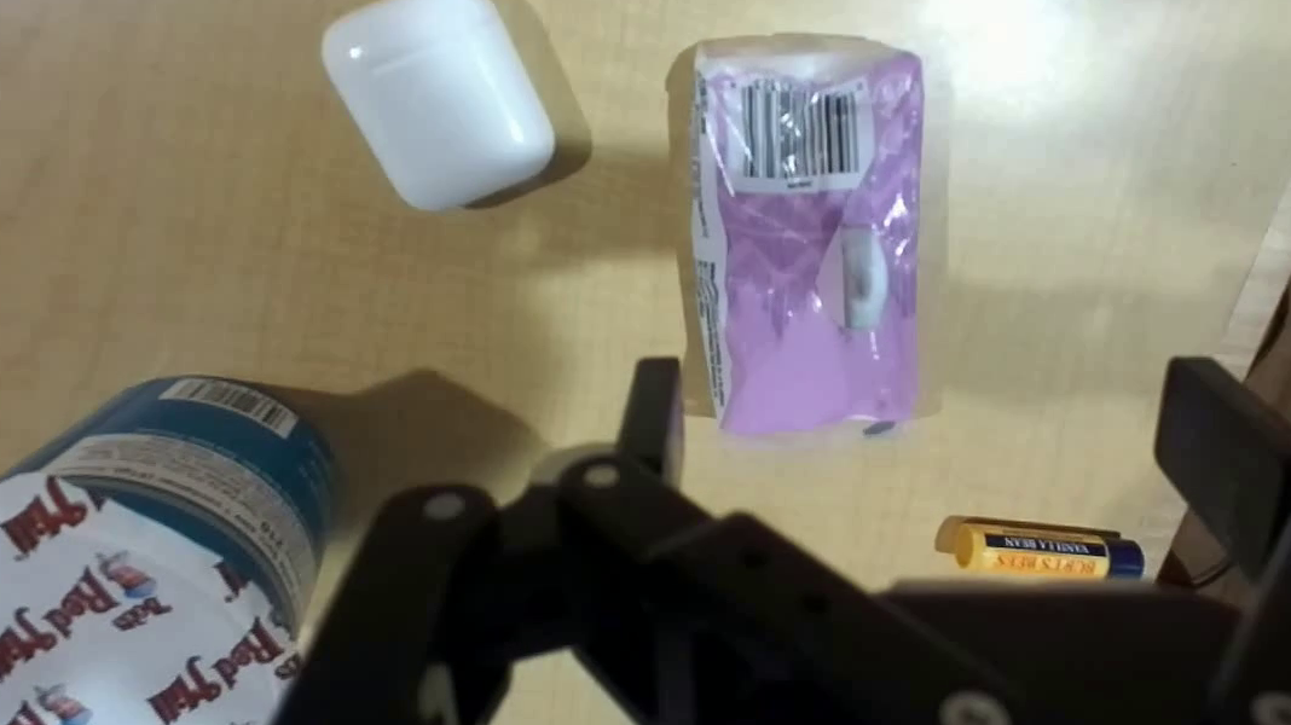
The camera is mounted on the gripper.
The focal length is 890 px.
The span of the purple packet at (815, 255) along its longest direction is 11.4 cm.
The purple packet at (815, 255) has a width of 6.5 cm.
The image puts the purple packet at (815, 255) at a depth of 25.0 cm.
